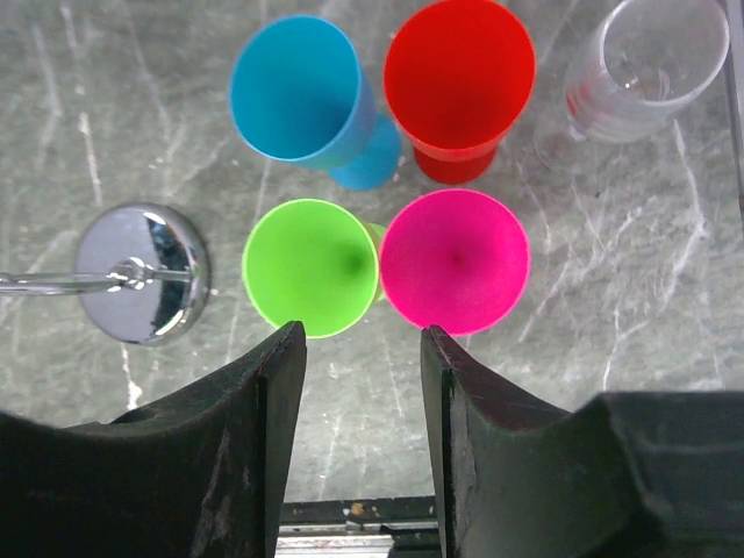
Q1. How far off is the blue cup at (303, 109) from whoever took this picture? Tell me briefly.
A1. The camera sees the blue cup at (303, 109) at a depth of 13.3 in.

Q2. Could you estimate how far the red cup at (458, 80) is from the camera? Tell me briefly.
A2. In this image, the depth of the red cup at (458, 80) is roughly 12.3 in.

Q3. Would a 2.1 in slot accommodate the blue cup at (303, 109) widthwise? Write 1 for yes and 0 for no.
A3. 0

